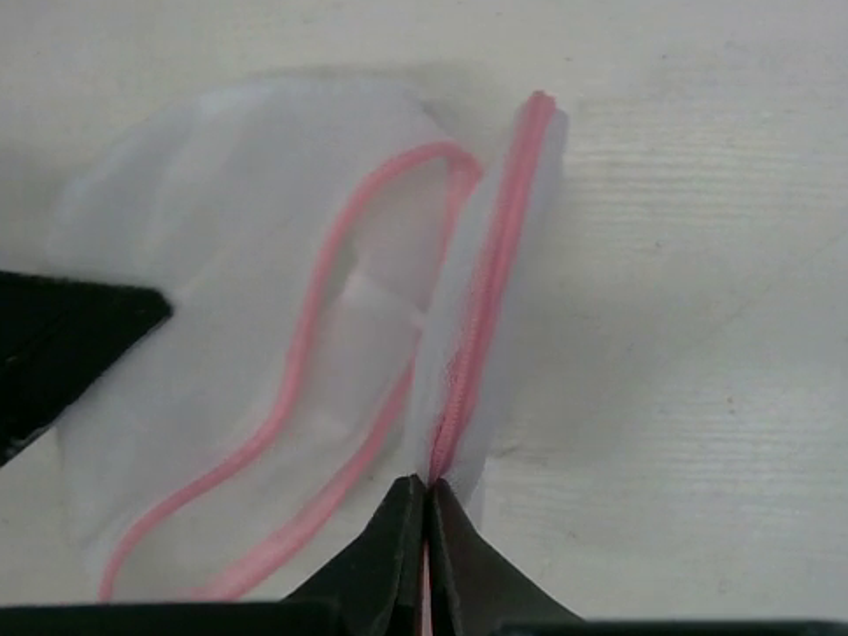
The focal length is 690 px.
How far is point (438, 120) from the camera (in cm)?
27.7
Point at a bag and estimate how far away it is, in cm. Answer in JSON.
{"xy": [316, 228], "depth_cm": 28.6}
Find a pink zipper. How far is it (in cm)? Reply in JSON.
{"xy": [452, 424], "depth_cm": 14.4}
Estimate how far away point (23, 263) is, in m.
0.328
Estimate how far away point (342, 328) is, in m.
0.291
